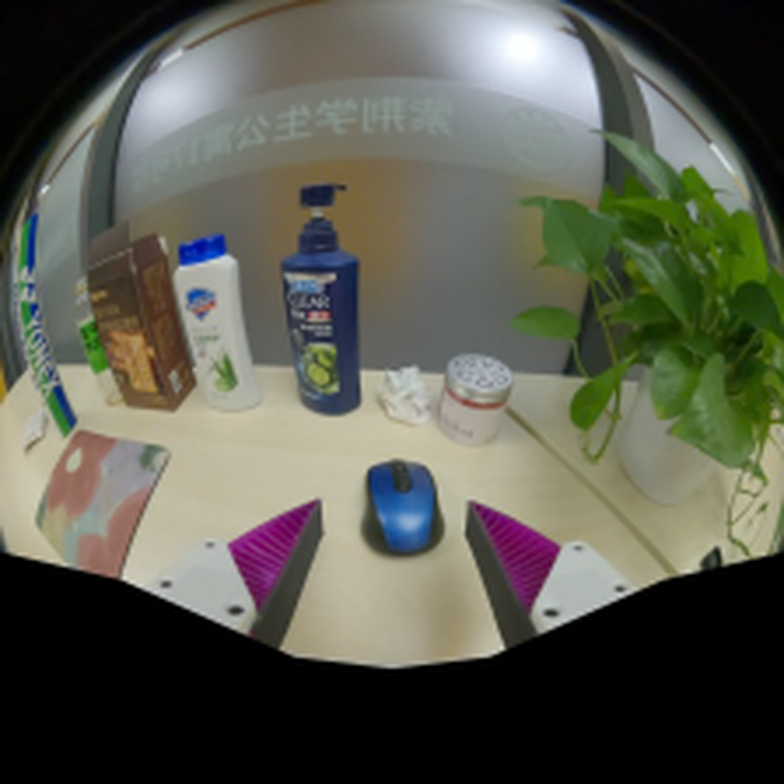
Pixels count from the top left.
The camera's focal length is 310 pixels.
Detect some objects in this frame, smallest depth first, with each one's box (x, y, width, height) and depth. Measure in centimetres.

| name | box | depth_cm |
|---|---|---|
| blue computer mouse | [364, 458, 80, 98] | 20.1 |
| dark blue pump bottle | [280, 186, 80, 230] | 24.7 |
| white bottle | [175, 234, 87, 176] | 25.0 |
| glass jar | [438, 354, 76, 94] | 27.4 |
| crumpled white tissue | [378, 368, 52, 56] | 32.9 |

